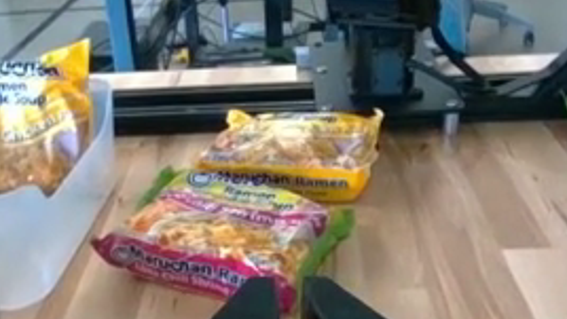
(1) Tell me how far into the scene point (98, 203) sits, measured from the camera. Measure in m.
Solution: Looks like 0.500 metres.
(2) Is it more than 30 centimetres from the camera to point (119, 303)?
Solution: yes
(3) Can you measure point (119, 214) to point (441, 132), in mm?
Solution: Around 289 millimetres.
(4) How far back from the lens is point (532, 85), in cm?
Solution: Its depth is about 62.5 centimetres.
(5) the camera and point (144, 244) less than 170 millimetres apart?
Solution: no
